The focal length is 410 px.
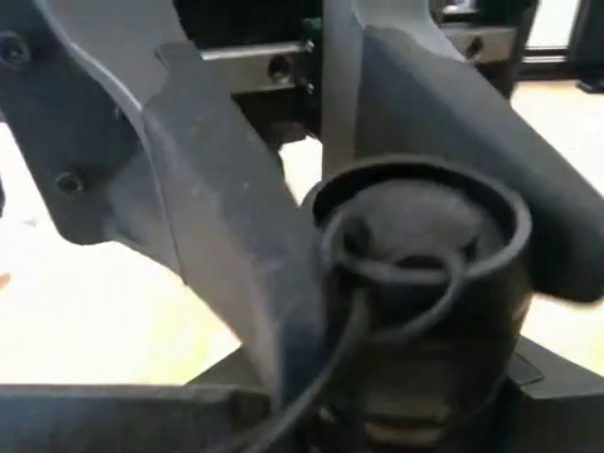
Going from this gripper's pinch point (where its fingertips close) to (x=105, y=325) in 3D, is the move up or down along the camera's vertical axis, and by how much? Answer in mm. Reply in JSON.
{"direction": "down", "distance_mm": 31}

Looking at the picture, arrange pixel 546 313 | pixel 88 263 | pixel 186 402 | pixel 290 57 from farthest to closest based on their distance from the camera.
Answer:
pixel 88 263 → pixel 546 313 → pixel 290 57 → pixel 186 402

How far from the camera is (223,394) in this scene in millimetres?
36

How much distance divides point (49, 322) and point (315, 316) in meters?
0.219

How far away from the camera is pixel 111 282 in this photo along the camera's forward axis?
244 millimetres

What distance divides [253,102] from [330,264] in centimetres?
7.0

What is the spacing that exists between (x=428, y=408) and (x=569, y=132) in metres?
0.402

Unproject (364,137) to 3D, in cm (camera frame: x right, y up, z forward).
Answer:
(1.5, 2.1, 9.5)

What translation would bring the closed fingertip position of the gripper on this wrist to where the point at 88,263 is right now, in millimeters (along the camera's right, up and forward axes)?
(-149, -3, 152)

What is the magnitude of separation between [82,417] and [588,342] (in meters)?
0.212

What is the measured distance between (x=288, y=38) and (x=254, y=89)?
0.020m

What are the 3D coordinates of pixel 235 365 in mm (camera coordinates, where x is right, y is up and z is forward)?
(-10, -22, 64)

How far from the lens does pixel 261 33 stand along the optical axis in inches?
4.54

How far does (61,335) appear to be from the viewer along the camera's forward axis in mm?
214

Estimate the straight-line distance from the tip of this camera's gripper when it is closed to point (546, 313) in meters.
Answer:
0.139

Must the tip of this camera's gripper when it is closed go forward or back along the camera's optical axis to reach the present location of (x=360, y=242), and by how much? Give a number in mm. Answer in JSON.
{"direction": "back", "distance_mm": 53}

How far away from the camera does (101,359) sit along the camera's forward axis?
0.651ft

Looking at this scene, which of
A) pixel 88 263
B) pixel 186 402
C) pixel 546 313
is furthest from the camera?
pixel 88 263

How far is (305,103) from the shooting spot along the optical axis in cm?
11.6

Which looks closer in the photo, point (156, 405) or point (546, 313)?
point (156, 405)

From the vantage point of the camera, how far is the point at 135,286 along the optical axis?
0.239 metres

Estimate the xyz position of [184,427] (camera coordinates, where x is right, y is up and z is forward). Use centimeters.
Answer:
(-1.0, -1.8, 3.6)

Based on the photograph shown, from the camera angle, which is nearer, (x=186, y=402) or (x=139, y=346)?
(x=186, y=402)

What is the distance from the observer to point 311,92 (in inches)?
4.50

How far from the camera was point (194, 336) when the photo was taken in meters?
0.204
